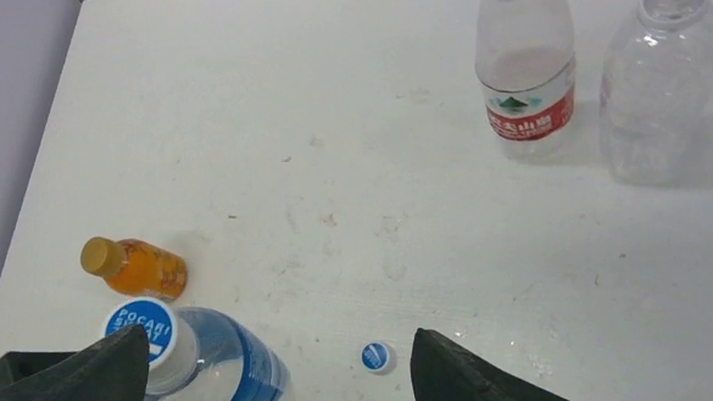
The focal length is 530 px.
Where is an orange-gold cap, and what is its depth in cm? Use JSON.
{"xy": [104, 257], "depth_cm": 54.1}
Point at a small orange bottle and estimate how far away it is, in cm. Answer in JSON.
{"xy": [143, 269], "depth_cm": 57.3}
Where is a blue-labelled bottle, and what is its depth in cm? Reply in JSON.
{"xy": [218, 376], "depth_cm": 22.2}
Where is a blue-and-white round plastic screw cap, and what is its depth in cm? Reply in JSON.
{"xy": [377, 355], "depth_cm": 49.7}
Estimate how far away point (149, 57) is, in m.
0.766
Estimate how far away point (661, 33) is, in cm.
29.9
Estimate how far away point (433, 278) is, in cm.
50.4
